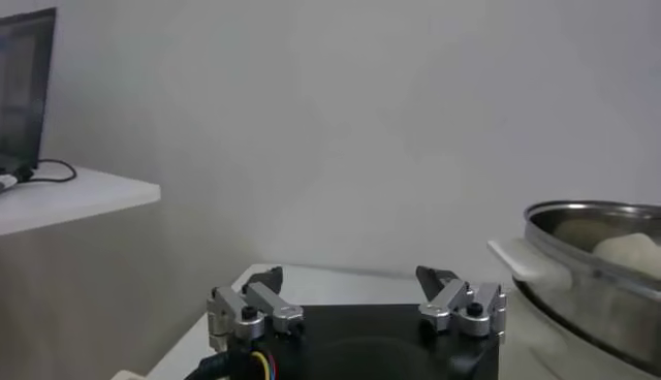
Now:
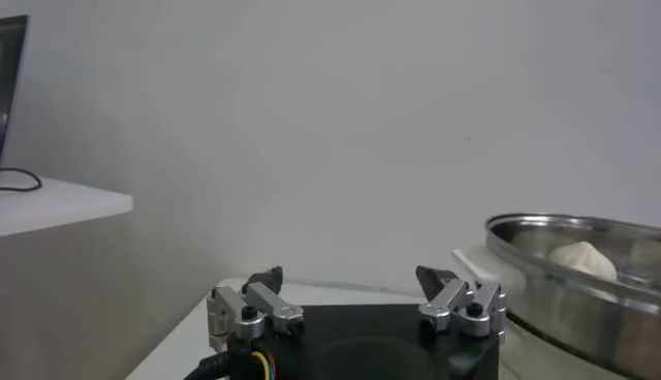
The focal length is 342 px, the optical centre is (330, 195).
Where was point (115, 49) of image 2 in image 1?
[141, 38]
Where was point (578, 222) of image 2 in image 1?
[633, 210]
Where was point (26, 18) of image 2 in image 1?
[55, 10]
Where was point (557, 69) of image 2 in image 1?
[611, 39]
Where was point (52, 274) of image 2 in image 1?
[93, 258]
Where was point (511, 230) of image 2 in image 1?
[554, 220]
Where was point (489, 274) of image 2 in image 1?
[528, 269]
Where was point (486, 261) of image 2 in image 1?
[526, 255]
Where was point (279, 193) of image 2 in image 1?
[305, 180]
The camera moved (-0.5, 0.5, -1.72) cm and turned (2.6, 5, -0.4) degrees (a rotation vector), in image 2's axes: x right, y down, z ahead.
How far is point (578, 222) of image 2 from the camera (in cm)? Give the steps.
Match in image 1: (633, 210)
Lens distortion: small
With the camera's turn undone = (633, 210) rotated by (-2.6, -5, 0.4) degrees = (584, 226)
Disparity in x = 584 - 578 = 6 px, too small to triangulate
Depth by eye ~ 47.7 cm
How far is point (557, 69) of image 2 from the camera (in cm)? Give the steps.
Match in image 1: (611, 39)
Lens distortion: small
With the camera's turn undone = (611, 39) rotated by (-2.6, -5, 0.4) degrees = (561, 68)
Disparity in x = 561 - 557 = 4 px, too small to triangulate
Depth by eye ~ 59.5 cm
